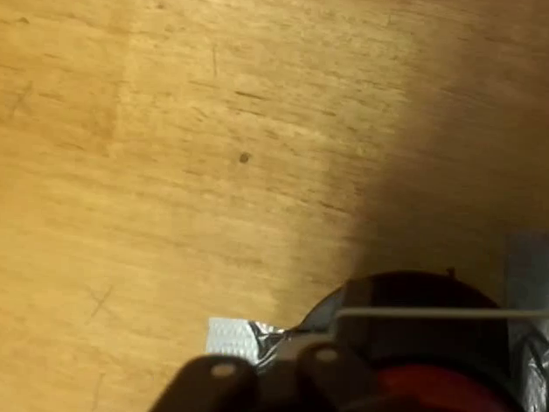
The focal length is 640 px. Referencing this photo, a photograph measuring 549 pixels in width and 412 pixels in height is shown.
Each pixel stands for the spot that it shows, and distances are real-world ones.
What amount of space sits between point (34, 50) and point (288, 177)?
11.1 centimetres

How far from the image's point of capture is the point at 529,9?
23.0 cm

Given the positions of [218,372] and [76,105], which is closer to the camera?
[218,372]

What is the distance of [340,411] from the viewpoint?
101mm

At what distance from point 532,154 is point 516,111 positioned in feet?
0.058

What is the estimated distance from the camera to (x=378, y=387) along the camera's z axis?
110mm

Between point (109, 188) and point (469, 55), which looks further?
point (109, 188)

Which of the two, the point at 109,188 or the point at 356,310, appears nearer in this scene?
the point at 356,310

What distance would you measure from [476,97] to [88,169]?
155mm

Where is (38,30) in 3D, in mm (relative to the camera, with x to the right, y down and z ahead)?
(-90, -68, 268)

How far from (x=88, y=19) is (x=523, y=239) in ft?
0.619

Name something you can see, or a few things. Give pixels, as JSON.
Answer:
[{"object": "rubber band", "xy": [459, 313]}]

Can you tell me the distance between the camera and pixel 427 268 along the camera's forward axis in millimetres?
246

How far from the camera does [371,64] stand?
244 millimetres

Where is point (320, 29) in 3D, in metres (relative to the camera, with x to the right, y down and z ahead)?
(0.018, -0.067, 0.246)

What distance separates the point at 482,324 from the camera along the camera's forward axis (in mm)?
224

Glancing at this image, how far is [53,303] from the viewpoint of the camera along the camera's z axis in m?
0.277

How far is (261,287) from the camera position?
26.0cm
